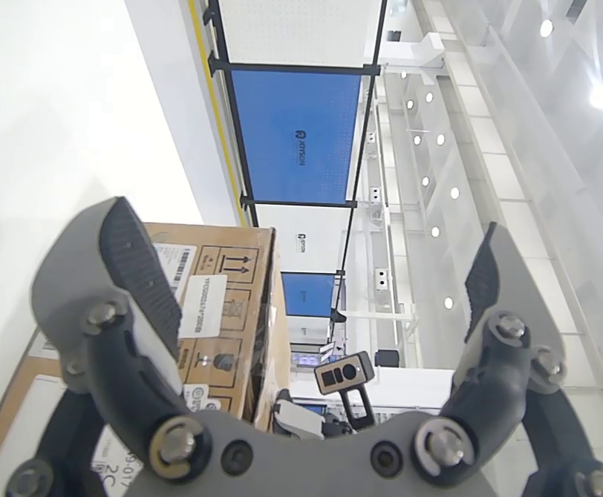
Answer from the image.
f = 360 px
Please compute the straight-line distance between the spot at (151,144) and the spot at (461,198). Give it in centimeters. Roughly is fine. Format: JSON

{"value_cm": 640}

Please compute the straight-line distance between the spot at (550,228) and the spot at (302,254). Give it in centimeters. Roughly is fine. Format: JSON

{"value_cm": 344}

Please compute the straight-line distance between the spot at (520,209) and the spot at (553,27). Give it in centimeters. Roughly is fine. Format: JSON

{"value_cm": 254}

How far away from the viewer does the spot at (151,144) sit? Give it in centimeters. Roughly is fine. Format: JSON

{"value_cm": 40}

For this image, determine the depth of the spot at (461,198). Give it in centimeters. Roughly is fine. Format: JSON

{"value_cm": 603}

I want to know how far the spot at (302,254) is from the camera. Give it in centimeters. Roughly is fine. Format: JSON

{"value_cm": 420}

